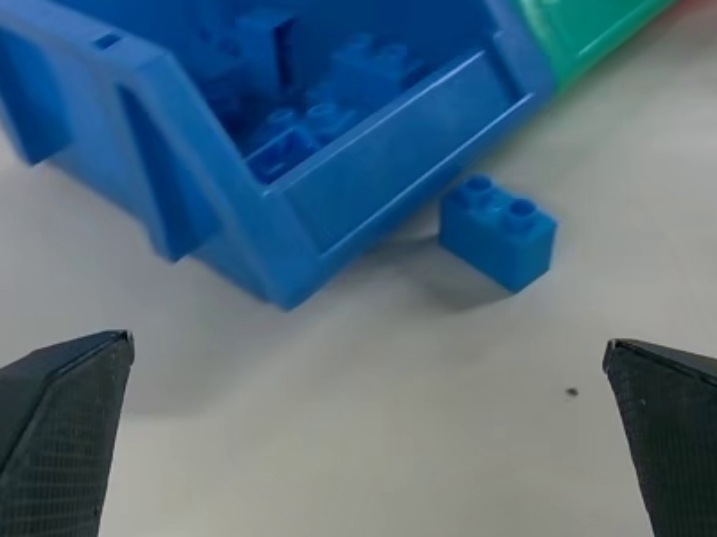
**If you measured from the camera, how much farther would the point at (230, 342) be than the point at (115, 76)? Round it.**
3 cm

**camera to the point at (294, 339) distance pls
Round it.**
19 cm

**How far apart are the point at (17, 81) and the point at (710, 462) in real space, point to point? Round it.**
24 cm

**camera to the point at (370, 149) distance pls
Round it.**
19 cm

**Measured from the camera, is the point at (17, 81) farther than the point at (395, 321)?**
Yes

**Is the point at (710, 462) more distant from the camera than 14 cm?**
No

**I'd like to know the distance between the point at (294, 339) and the point at (370, 149). Round it.**
5 cm

